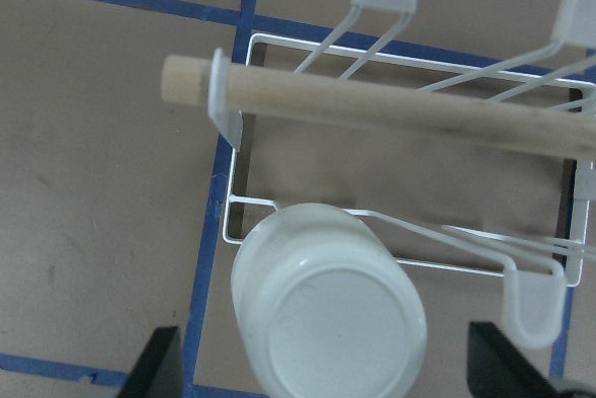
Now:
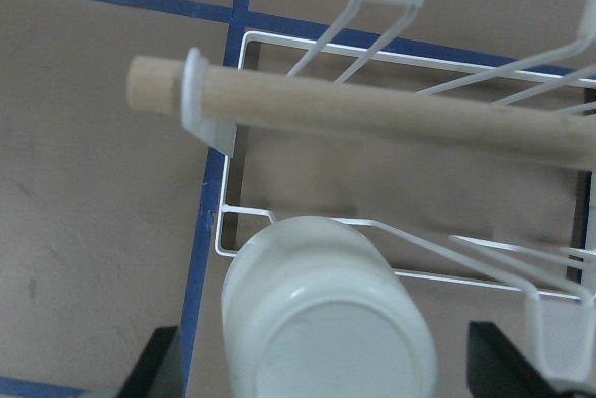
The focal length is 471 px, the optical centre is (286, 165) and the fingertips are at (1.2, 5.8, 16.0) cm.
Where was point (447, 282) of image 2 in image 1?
[440, 268]
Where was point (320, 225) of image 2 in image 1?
[323, 209]
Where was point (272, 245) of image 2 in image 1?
[280, 225]
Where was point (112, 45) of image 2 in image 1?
[126, 44]
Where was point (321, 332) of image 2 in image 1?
[325, 296]
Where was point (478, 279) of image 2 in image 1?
[468, 266]
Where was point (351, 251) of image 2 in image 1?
[351, 231]
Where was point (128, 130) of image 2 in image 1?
[140, 124]
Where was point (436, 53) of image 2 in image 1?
[430, 54]
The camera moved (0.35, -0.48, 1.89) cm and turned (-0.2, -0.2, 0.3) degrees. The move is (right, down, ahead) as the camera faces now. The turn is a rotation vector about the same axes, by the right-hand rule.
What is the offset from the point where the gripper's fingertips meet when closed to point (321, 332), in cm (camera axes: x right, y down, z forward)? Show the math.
Match in image 1: (325, 296)
Lens distortion: small
Without the rotation = (325, 296) rotated by (0.2, 0.2, -0.3) degrees = (327, 294)
Shift in y = 294 - 332 = -38 px
Pixels from centre = 294 - 165 = 129 px
Depth = (focal length * move down - pixels from centre * move ahead) / shift = (471 * (-0.48) - 129 * 1.89) / (-38) = (-226.08 - 243.81) / (-38) = -469.89 / (-38) = 12.4 cm
Right of the camera = (x - centre x) * depth / focal length = (321 - 286) * 12.4 / 471 = 0.9 cm
Down from the camera = (y - centre y) * depth / focal length = (332 - 165) * 12.4 / 471 = 4.4 cm
From the fingertips = (right, down, depth) - fingertips = (0.9, 4.4, 12.4) - (1.2, 5.8, 16.0) = (-0.3, -1.4, -3.6) cm
If I closed now, would that point be between the fingertips? maybe
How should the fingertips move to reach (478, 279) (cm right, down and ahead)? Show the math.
Match in image 1: (468, 266)
Lens distortion: small, but the parallax is too slight for a reliable depth
Depth ≈ 28.7 cm
Right of the camera = (x - centre x) * depth / focal length = (478 - 286) * 28.7 / 471 = 11.7 cm
Down from the camera = (y - centre y) * depth / focal length = (279 - 165) * 28.7 / 471 = 6.9 cm
From the fingertips = (right, down, depth) - fingertips = (11.7, 6.9, 28.7) - (1.2, 5.8, 16.0) = (10.5, 1.1, 12.7) cm
If I closed now, would that point be between the fingertips? no
